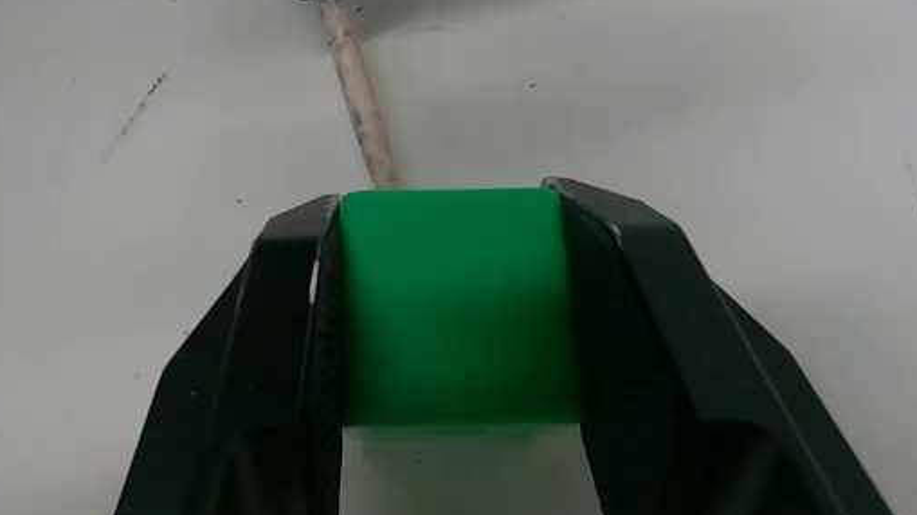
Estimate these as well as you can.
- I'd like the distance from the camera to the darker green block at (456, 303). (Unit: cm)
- 8.3 cm
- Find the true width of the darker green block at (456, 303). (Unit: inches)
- 1.0 in
